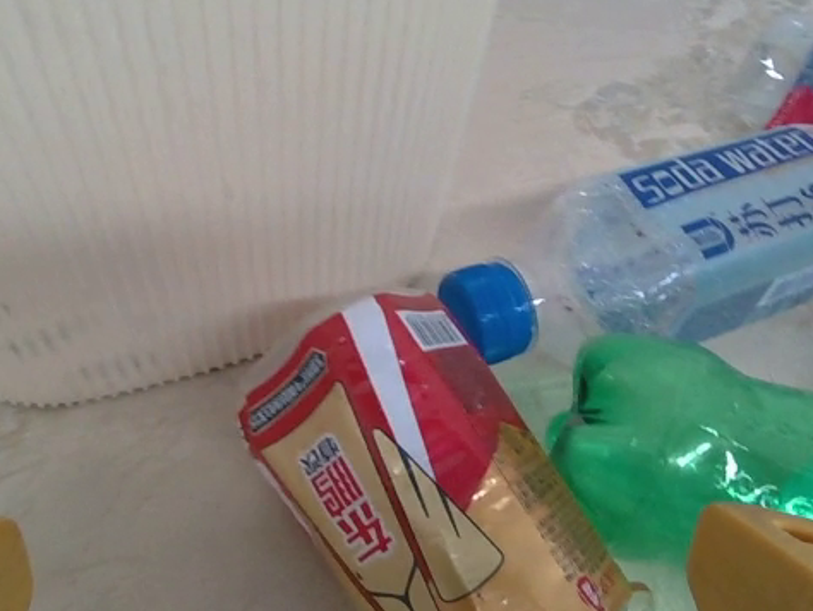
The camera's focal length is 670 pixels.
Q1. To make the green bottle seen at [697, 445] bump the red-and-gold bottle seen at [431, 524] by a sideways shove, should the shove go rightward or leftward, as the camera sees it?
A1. leftward

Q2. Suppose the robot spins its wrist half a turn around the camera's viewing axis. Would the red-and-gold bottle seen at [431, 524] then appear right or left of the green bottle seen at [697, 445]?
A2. right

